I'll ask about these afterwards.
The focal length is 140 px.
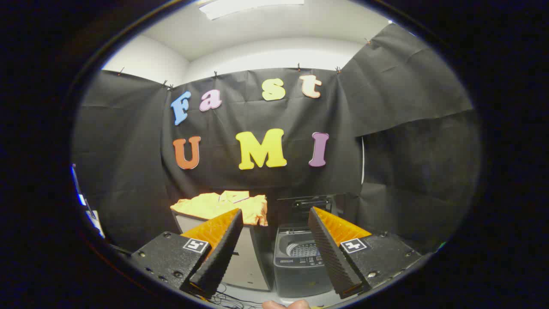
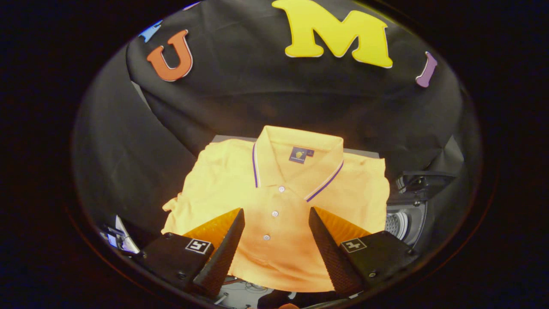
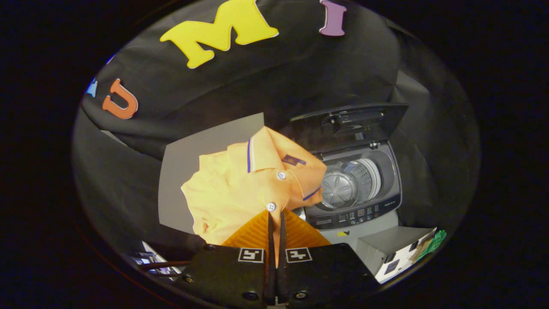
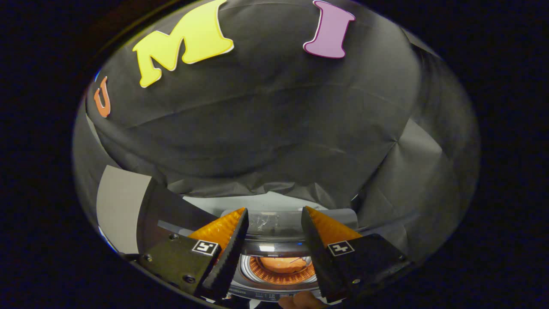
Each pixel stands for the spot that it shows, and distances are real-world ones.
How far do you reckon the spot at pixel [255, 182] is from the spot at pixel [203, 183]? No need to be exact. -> Approx. 40 cm
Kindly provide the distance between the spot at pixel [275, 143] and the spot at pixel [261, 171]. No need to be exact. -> Approx. 32 cm
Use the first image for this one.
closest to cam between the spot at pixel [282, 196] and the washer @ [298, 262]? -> The washer @ [298, 262]
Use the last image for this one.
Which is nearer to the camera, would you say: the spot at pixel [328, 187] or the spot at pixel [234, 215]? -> The spot at pixel [234, 215]
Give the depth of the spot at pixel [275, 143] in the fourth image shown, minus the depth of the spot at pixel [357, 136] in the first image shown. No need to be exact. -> -32 cm
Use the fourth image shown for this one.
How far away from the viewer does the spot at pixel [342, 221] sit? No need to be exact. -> Approx. 28 cm
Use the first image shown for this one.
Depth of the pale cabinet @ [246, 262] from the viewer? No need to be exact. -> Approx. 44 cm
